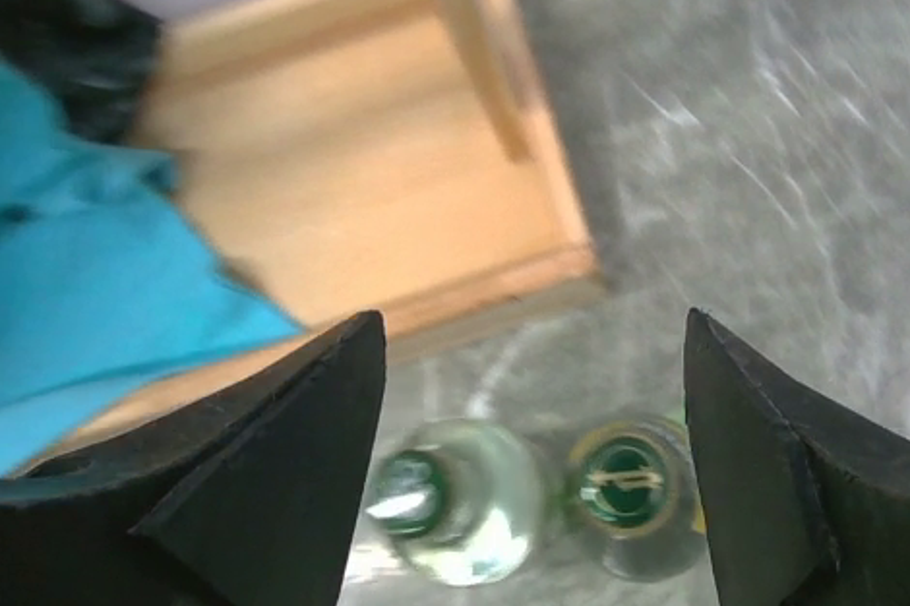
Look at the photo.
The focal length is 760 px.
The crinkled black plastic bag @ (x=80, y=39) is how far from the camera in millimeters? No need to be exact. -> Approx. 445mm
The green cap @ (x=411, y=492) is how far from the camera in millimeters? No need to be exact. -> Approx. 236mm
What's the lateral misalignment of the crinkled black plastic bag @ (x=80, y=39) relative to the jaws in millimeters? No need to be exact. -> 279mm left
What's the horizontal offset of the green cap @ (x=411, y=492) from the tool tip in this view in millimeters? No need to be exact. -> 40mm left
